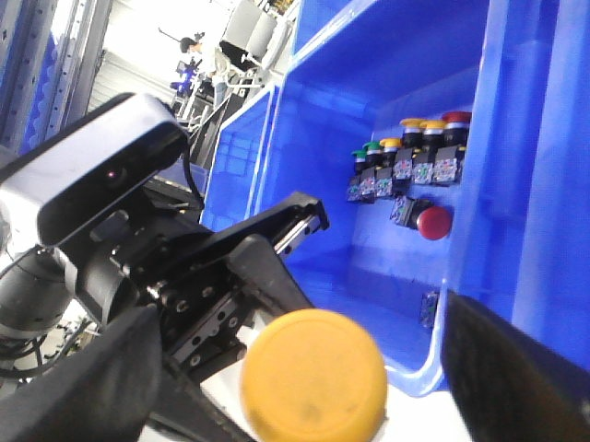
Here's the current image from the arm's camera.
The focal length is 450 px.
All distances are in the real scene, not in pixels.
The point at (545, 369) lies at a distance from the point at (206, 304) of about 14.6 cm.
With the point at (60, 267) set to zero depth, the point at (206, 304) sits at -8.3 cm.
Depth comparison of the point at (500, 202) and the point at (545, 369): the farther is the point at (500, 202).
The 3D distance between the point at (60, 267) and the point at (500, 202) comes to 26.5 cm.
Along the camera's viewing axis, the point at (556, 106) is 21.8 cm out.
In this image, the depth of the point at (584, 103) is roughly 21.1 cm.
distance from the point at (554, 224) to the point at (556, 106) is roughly 5.8 cm
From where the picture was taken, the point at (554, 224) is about 20.5 cm away.
